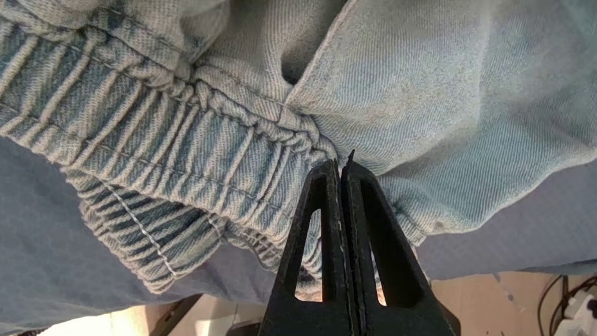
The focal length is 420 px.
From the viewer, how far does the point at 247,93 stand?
149mm

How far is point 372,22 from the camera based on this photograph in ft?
0.56

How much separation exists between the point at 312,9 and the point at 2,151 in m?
0.15

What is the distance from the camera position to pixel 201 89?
148 mm

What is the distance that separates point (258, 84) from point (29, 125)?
7.2 cm

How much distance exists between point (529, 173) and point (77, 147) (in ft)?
0.66

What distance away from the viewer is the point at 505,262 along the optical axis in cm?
32.6

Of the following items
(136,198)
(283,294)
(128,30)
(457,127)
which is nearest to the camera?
(283,294)

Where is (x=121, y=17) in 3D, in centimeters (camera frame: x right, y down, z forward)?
(-5.3, -4.4, 12.7)

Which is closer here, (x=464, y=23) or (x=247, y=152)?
(x=247, y=152)

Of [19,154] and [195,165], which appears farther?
[19,154]

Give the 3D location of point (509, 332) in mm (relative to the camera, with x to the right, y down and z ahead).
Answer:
(557, 434, 1080)

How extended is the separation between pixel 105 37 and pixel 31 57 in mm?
21

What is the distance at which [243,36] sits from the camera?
155mm

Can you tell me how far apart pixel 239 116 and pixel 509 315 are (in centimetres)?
115.8

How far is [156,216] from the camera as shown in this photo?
0.537 feet

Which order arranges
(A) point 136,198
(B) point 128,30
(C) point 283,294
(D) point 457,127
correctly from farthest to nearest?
(D) point 457,127
(A) point 136,198
(B) point 128,30
(C) point 283,294

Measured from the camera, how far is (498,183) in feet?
0.67

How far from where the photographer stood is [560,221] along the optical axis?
12.62 inches

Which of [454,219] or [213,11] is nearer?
[213,11]

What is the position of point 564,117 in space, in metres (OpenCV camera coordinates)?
(0.143, -0.027, 0.226)

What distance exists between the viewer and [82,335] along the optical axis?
75.8cm
